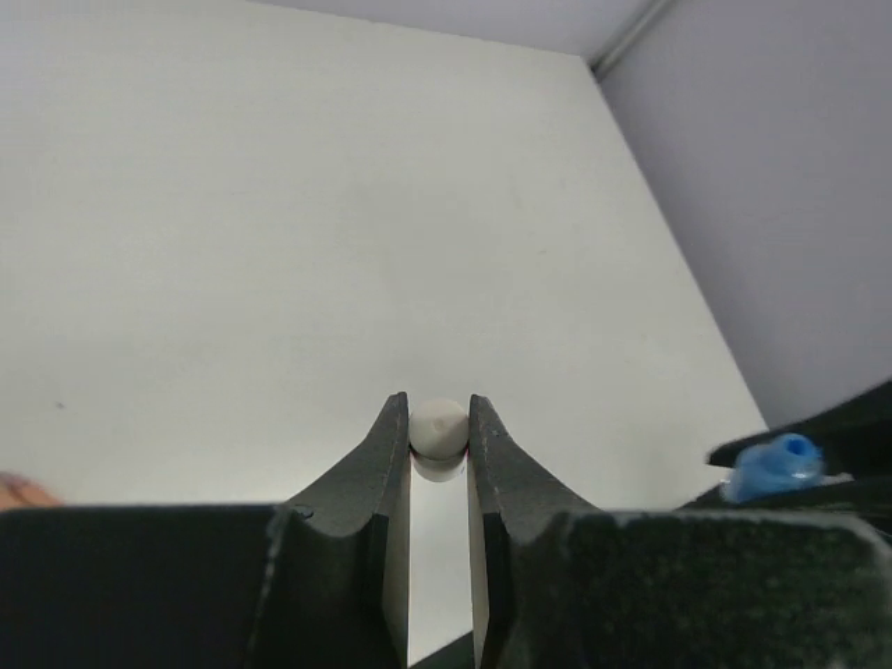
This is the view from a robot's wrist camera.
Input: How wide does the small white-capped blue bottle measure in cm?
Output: 1.9 cm.
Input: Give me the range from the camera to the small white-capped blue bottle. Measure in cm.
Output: 21.5 cm.
